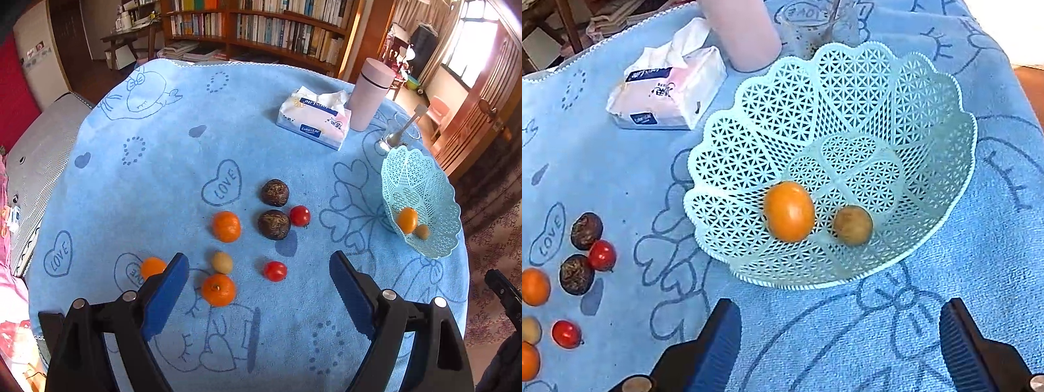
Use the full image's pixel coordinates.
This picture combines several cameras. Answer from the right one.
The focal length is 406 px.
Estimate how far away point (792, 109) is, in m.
0.353
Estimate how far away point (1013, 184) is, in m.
0.258
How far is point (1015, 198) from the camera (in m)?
0.252
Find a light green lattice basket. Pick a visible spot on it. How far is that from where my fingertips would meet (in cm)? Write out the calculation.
Where the fingertips would meet: at (839, 317), depth: about 12.9 cm
Light green lattice basket: at (907, 97), depth: about 31.7 cm
Forward = object depth - fingertip depth = 31.7 - 12.9 = 18.8 cm
Right of the fingertips: about 5.7 cm
Down from the fingertips: about -12.4 cm
Distance = sqrt(forward^2 + right^2 + down^2) = sqrt(18.8^2 + 5.7^2 + (-12.4)^2) = 23.2 cm
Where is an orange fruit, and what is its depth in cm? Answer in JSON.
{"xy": [789, 212], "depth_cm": 28.3}
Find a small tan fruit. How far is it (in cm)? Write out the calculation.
Location: (853, 225)
Edges: (848, 246), (857, 206)
Span in the image = sqrt((857 - 848)^2 + (246 - 206)^2) = 41 px
Physical span: about 2.8 cm
Depth = focal length * physical span / span in the image = 406 * 2.8 / 41 = 27.7 cm
